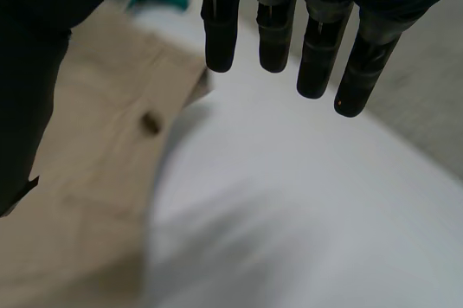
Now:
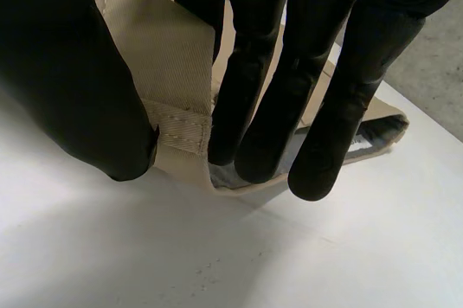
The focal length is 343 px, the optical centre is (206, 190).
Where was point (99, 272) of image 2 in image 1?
[54, 295]
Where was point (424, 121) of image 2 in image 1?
[369, 126]
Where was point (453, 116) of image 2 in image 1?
[396, 118]
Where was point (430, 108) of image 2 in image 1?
[376, 112]
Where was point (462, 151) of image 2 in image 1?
[403, 151]
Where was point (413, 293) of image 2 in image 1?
[312, 289]
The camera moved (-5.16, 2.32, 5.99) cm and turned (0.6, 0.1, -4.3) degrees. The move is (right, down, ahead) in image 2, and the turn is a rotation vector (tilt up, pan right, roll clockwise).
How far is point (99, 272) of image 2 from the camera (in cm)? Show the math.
Match in image 1: (54, 295)
Lens distortion: small
With the camera's turn undone = (54, 295) rotated by (-0.6, -0.1, 4.3) degrees = (45, 287)
Parallax in x = 45 - 99 = -54 px
Pixels from centre = 45 - 206 = -161 px
Depth = (focal length * move right - pixels from centre * move ahead) / parallax = (343 * (-5.16) - (-161) * 5.99) / (-54) = (-1769.88 - (-964.39)) / (-54) = -805.49 / (-54) = 14.9 cm
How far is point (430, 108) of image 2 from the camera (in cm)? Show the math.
Match in image 1: (376, 112)
Lens distortion: small
With the camera's turn undone = (376, 112) rotated by (-0.6, -0.1, 4.3) degrees = (380, 129)
Parallax in x = 380 - 430 = -50 px
Pixels from centre = 380 - 206 = 174 px
Depth = (focal length * move right - pixels from centre * move ahead) / parallax = (343 * (-5.16) - 174 * 5.99) / (-50) = (-1769.88 - 1042.26) / (-50) = -2812.14 / (-50) = 56.2 cm
